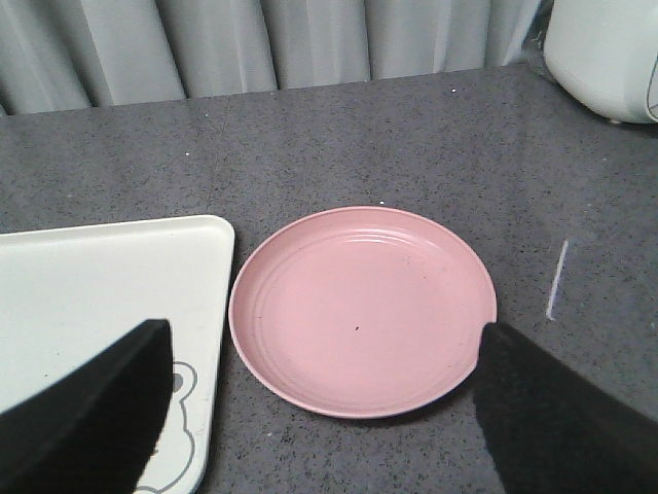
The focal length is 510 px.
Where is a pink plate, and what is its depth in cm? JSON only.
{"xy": [360, 310], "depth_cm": 40.5}
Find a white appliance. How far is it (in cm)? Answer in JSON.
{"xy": [601, 53], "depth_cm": 53.2}
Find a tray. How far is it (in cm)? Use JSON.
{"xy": [104, 279], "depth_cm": 45.3}
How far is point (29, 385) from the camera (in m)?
0.381
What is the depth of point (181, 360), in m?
0.384
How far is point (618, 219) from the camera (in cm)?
46.8
